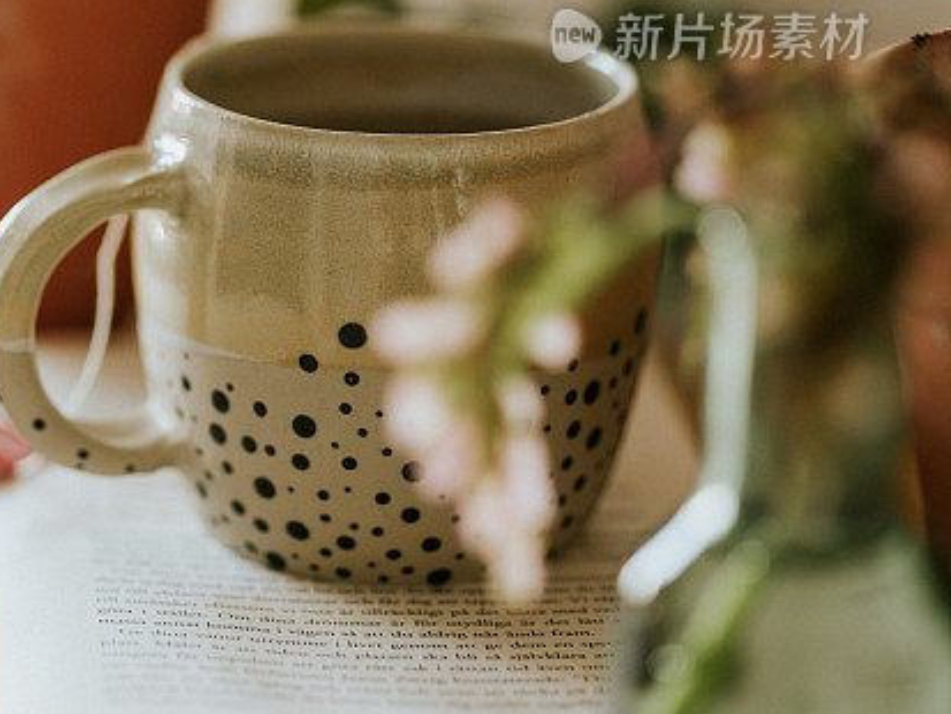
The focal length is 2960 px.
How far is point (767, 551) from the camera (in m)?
0.419
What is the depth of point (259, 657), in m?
0.512
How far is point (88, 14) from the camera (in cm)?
67.8
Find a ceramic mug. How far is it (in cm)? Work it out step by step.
Pixel: (312, 272)
Edge pixels: (40, 447), (634, 79)
Size in the image = sqrt((634 - 40)^2 + (447 - 79)^2) = 699 px
Actual size ≈ 12.5 cm
Depth = focal length * actual size / size in the image = 2960 * 12.5 / 699 = 52.9 cm
